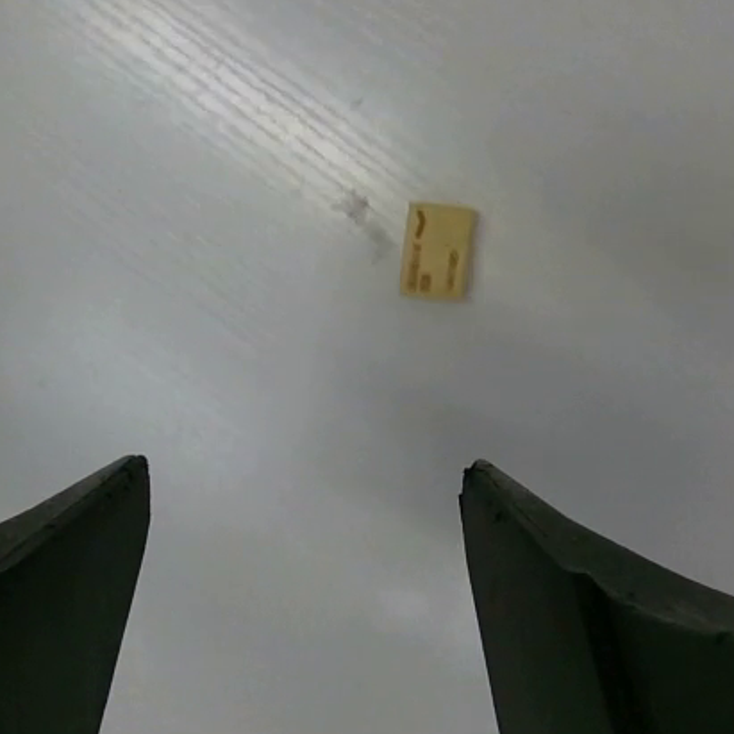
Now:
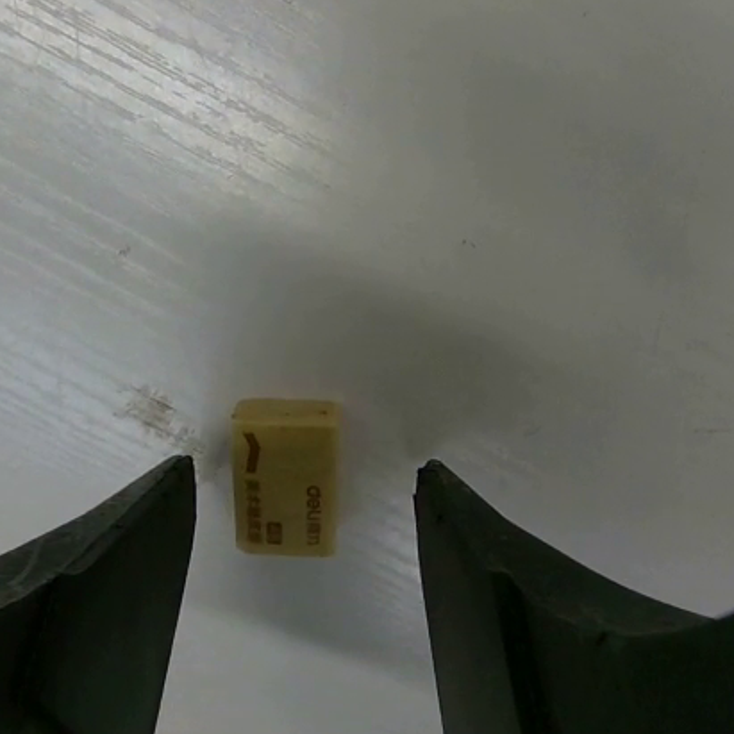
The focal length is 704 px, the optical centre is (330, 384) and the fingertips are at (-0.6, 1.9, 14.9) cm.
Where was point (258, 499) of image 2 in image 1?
[418, 257]
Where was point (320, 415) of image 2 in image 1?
[463, 209]
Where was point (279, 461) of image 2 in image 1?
[436, 231]
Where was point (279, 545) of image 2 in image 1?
[427, 291]
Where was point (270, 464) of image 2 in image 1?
[429, 232]
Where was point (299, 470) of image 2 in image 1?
[447, 238]
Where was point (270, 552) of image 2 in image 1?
[421, 297]
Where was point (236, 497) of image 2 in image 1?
[404, 258]
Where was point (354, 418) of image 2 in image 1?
[485, 222]
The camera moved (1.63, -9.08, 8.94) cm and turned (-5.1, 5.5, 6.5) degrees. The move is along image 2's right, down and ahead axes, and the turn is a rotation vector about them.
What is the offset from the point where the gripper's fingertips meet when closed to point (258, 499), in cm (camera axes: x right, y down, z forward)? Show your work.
Match in image 1: (418, 257)
Lens distortion: small
Corrected for the turn = (418, 257) rotated by (5.1, -5.5, -6.5) degrees = (332, 187)
Disparity in y = 187 - 499 = -312 px
Pixels from centre = 187 - 384 = -197 px
Depth = (focal length * move down - pixels from centre * move ahead) / disparity = (704 * (-9.08) - (-197) * 8.94) / (-312) = (-6392.32 - (-1761.18)) / (-312) = -4631.14 / (-312) = 14.8 cm
Right of the camera = (x - centre x) * depth / focal length = (258 - 330) * 14.8 / 704 = -1.5 cm
Down from the camera = (y - centre y) * depth / focal length = (499 - 384) * 14.8 / 704 = 2.4 cm
From the fingertips = (right, down, depth) - fingertips = (-1.5, 2.4, 14.8) - (-0.6, 1.9, 14.9) = (-0.9, 0.5, -0.1) cm
Would closing now pinch that exact spot? yes
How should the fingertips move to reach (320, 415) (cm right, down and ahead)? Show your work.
Match in image 1: (463, 209)
Lens distortion: small
Corrected for the turn = (463, 209) rotated by (5.1, -5.5, -6.5) degrees = (372, 133)
Disparity in y = 133 - 415 = -282 px
Pixels from centre = 133 - 384 = -251 px
Depth = (focal length * move down - pixels from centre * move ahead) / disparity = (704 * (-9.08) - (-251) * 8.94) / (-282) = (-6392.32 - (-2243.94)) / (-282) = -4148.38 / (-282) = 14.7 cm
Right of the camera = (x - centre x) * depth / focal length = (320 - 330) * 14.7 / 704 = -0.2 cm
Down from the camera = (y - centre y) * depth / focal length = (415 - 384) * 14.7 / 704 = 0.6 cm
From the fingertips = (right, down, depth) - fingertips = (-0.2, 0.6, 14.7) - (-0.6, 1.9, 14.9) = (0.4, -1.3, -0.2) cm
Would closing now pinch that exact spot? maybe
